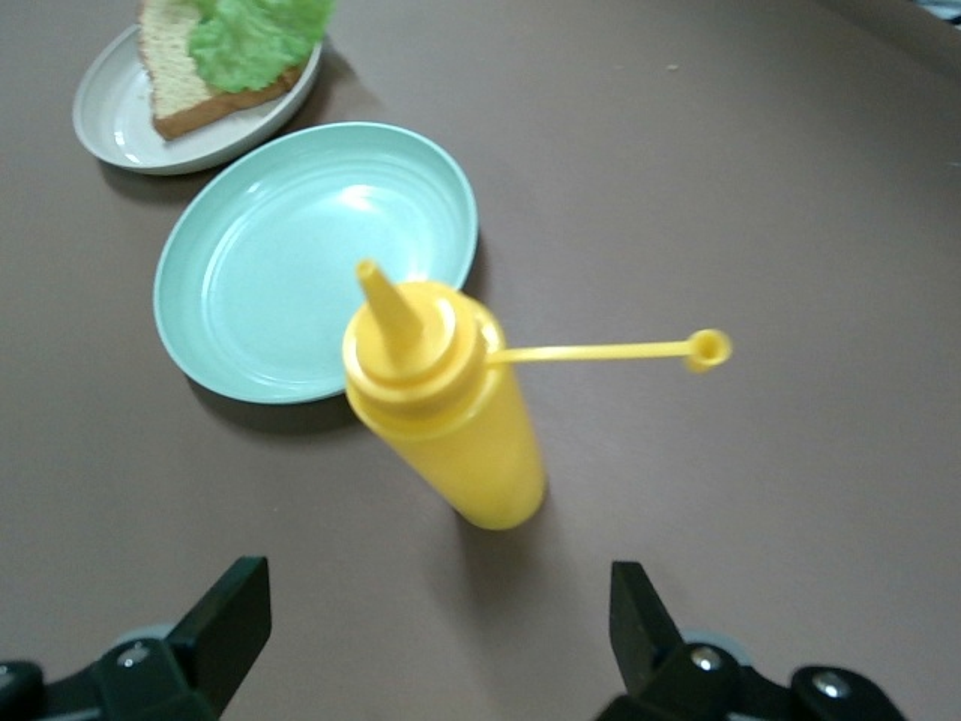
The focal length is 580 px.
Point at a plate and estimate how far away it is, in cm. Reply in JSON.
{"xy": [259, 293], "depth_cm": 35.5}
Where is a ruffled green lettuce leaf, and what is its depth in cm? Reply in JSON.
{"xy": [245, 41], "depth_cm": 42.2}
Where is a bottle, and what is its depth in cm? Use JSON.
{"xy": [448, 409], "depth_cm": 15.4}
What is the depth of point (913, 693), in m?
0.221
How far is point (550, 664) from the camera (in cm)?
24.6
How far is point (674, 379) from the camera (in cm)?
29.3
